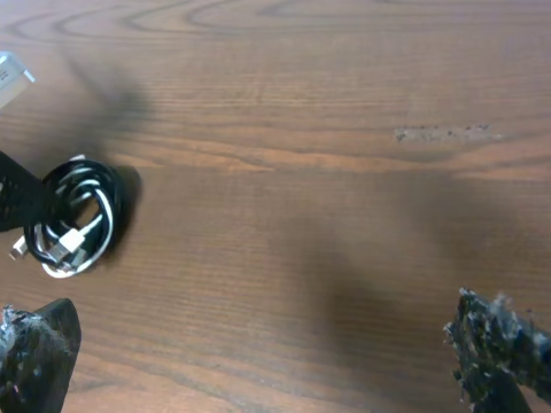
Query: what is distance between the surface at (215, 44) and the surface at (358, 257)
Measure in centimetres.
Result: It's about 30.0 cm.
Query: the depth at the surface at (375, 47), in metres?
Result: It's about 0.375 m away.
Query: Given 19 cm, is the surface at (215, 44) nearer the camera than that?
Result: No
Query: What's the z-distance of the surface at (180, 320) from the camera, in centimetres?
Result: The depth is 25.6 cm.
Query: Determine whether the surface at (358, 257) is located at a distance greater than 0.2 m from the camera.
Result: Yes
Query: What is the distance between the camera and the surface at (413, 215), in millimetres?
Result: It's roughly 273 mm from the lens.
